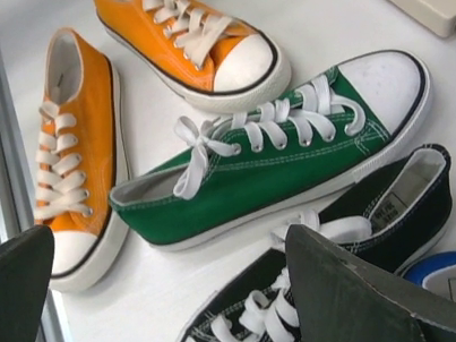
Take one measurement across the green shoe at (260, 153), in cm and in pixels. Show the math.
Physical size ≈ 24.7 cm
Endpoints: (114, 209), (429, 89)
Apparent size = sqrt((429 - 114)^2 + (209 - 89)^2) = 337 px
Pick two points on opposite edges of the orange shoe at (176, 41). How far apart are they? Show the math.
Physical size ≈ 7.5 cm
Endpoints: (158, 75), (198, 2)
Apparent size = sqrt((198 - 158)^2 + (75 - 2)^2) = 83 px
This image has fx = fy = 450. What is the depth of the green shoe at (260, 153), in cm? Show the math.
Depth = focal length * physical size / apparent size = 450 * 24.7 / 337 = 33.0 cm
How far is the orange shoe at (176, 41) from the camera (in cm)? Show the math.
Depth = focal length * physical size / apparent size = 450 * 7.5 / 83 = 40.7 cm
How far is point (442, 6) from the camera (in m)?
0.35
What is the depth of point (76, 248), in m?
0.37
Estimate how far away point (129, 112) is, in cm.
45.7
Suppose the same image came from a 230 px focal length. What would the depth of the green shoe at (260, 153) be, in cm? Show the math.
Depth = focal length * physical size / apparent size = 230 * 24.7 / 337 = 16.9 cm
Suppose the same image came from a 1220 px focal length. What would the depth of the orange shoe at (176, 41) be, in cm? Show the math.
Depth = focal length * physical size / apparent size = 1220 * 7.5 / 83 = 110.2 cm
